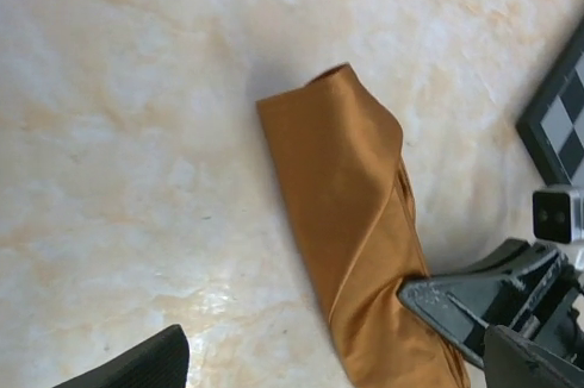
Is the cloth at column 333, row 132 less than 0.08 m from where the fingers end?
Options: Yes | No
No
